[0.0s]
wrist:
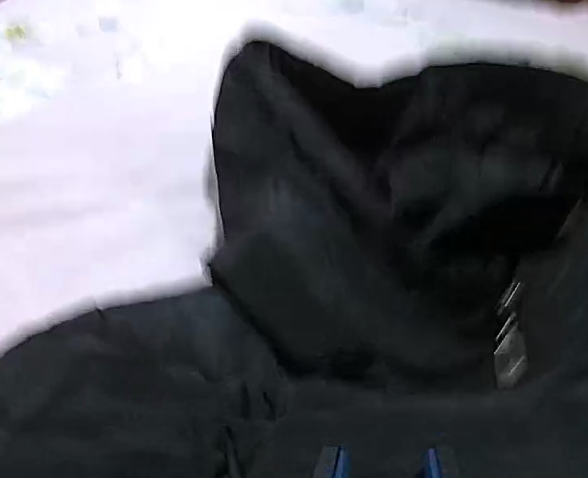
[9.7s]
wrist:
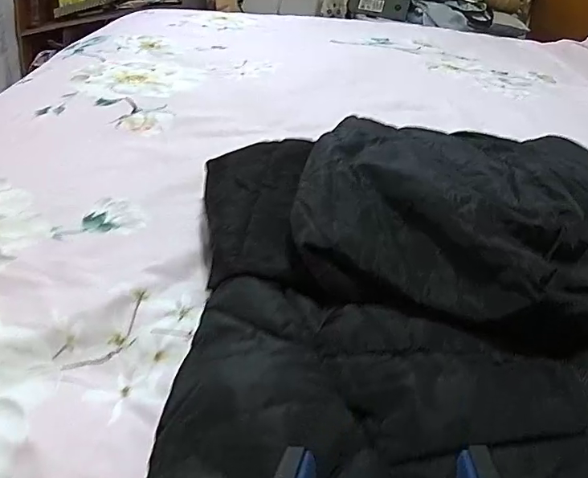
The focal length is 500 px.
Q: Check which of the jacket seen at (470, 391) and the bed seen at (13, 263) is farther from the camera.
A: bed
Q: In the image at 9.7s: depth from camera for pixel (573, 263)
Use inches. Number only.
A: 11.4
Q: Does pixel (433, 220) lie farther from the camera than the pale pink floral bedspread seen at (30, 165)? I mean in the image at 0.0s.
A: no
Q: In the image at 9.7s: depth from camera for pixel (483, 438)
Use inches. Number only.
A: 8.8
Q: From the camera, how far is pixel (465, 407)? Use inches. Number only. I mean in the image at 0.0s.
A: 5.6
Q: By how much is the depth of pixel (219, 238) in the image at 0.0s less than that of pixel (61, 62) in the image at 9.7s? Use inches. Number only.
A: 18.8
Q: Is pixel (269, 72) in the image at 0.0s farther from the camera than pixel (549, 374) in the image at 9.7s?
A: yes
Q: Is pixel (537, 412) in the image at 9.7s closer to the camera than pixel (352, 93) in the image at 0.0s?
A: yes
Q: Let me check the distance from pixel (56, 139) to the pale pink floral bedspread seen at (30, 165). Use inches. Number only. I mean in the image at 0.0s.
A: 1.4
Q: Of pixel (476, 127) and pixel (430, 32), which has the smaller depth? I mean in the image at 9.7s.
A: pixel (476, 127)
